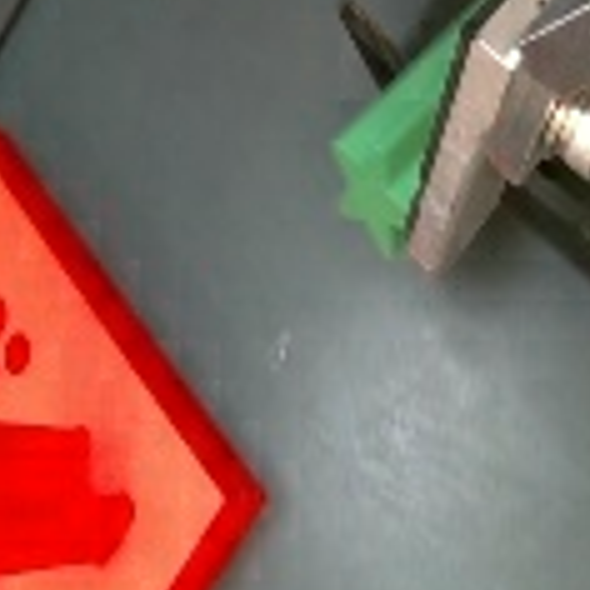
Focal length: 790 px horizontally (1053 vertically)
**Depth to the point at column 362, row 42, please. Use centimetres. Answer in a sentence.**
In this image, the depth of the point at column 362, row 42 is roughly 31.5 centimetres.

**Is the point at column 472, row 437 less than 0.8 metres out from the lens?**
Yes

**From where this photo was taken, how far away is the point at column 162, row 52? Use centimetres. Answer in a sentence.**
From where the picture was taken, the point at column 162, row 52 is about 41.7 centimetres away.

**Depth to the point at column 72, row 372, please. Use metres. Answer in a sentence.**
Looking through the camera, the point at column 72, row 372 is about 0.354 metres away.

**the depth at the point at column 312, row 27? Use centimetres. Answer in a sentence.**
The distance between the lens and the point at column 312, row 27 is 39.0 centimetres.

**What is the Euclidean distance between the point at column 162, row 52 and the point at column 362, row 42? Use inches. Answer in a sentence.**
A string stretched from the point at column 162, row 52 to the point at column 362, row 42 would measure 5.7 inches.

